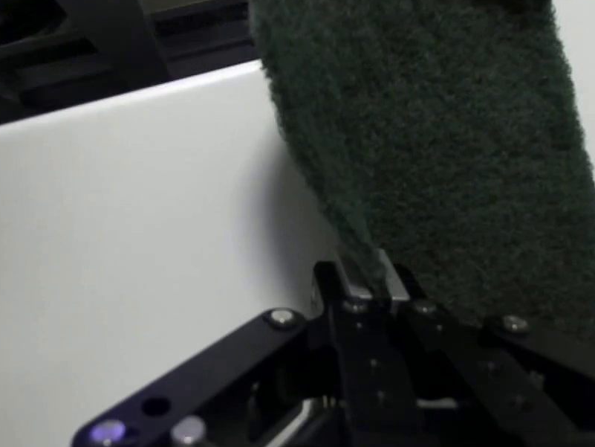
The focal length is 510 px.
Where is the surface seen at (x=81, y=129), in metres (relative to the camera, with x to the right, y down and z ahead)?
(-0.071, -0.031, 0.160)

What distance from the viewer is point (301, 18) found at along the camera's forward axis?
148 millimetres

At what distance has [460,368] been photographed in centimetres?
10.2

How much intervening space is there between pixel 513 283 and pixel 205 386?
116 millimetres

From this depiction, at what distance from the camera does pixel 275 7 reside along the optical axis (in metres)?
0.145

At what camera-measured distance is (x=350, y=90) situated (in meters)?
0.158

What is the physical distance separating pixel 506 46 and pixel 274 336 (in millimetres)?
115

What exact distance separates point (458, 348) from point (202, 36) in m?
0.943

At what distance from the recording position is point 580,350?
11.6cm

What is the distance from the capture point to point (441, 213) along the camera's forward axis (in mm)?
168

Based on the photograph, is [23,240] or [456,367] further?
[23,240]

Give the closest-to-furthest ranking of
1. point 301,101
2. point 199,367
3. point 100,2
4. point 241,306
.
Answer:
point 199,367 → point 301,101 → point 241,306 → point 100,2

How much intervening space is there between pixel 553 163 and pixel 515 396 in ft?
0.328

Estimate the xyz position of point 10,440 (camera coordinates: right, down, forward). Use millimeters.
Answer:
(-96, 73, 160)

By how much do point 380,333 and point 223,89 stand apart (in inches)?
3.82

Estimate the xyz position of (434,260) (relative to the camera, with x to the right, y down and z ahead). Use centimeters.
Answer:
(4.4, 1.2, 17.0)

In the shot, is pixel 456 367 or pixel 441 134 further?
pixel 441 134

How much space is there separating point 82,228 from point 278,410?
0.295ft

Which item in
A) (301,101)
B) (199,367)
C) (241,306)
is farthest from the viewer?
(241,306)

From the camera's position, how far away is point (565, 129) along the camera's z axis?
16.8cm

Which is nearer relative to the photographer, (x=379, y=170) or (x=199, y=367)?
(x=199, y=367)

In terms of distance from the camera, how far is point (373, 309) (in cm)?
12.7

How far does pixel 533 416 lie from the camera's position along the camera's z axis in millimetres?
87
